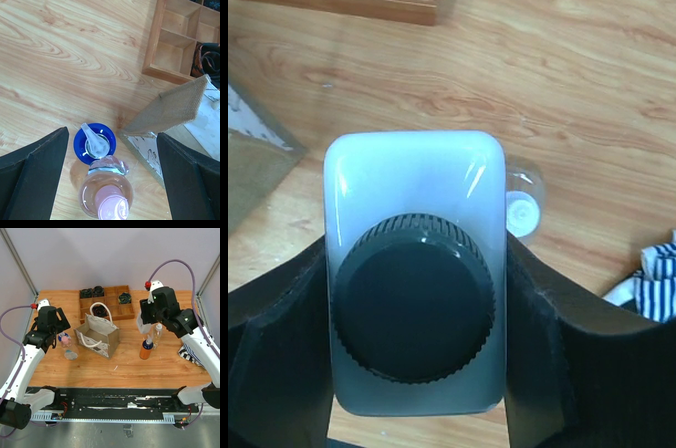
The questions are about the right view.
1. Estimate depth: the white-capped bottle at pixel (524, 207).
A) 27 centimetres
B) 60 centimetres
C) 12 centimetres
A
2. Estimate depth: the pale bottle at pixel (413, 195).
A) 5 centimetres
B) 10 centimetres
B
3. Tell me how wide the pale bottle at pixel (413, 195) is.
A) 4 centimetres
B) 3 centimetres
A
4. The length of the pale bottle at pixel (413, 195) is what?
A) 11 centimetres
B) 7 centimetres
B
